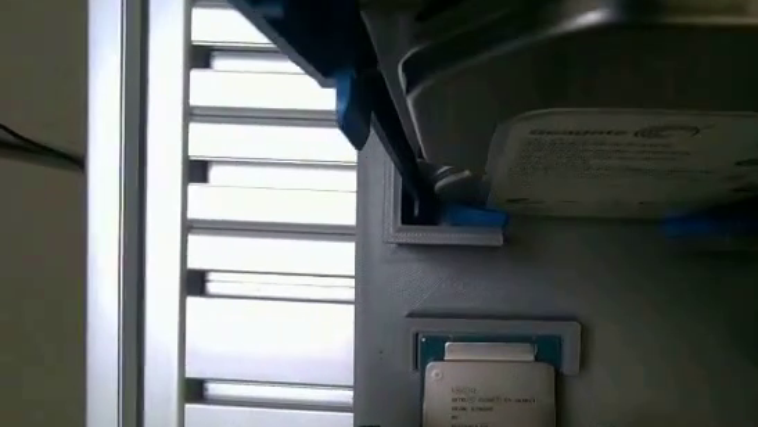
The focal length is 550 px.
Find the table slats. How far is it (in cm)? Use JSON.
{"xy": [270, 361], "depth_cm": 19.3}
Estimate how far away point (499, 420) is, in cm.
16.9
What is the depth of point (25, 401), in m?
1.051
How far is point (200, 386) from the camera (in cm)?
19.7
